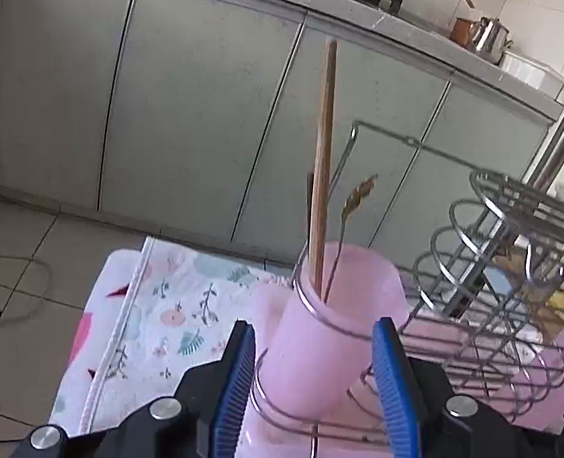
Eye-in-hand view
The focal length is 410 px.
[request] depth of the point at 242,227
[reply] It's 1174 mm away.
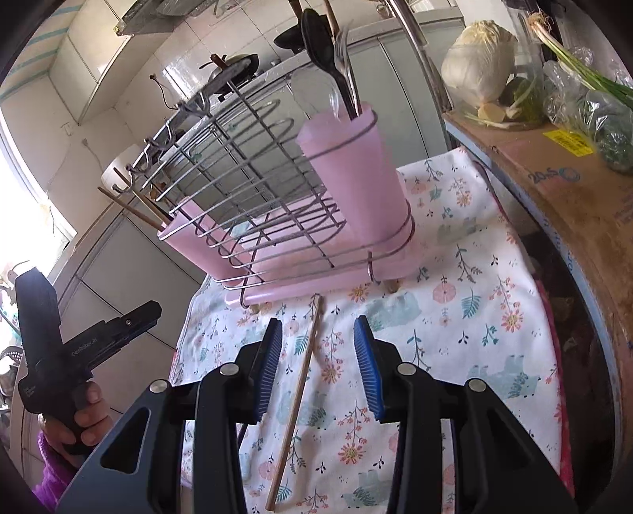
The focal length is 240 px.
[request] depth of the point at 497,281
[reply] It's 184 mm away.
